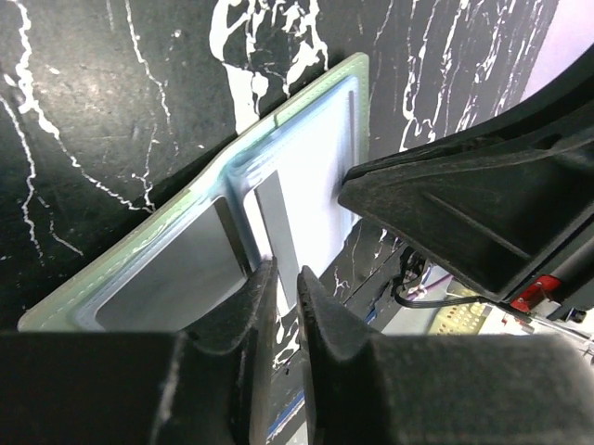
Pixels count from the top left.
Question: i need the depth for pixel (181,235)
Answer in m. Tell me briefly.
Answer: 0.119 metres or so.

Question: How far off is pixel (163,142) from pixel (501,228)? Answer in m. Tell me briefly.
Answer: Straight line: 0.132 metres.

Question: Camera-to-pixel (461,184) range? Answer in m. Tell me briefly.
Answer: Roughly 0.144 metres.

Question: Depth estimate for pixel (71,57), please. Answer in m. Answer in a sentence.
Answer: I'd say 0.080 metres.

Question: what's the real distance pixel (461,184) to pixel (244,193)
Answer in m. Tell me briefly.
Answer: About 0.086 metres, straight-line.

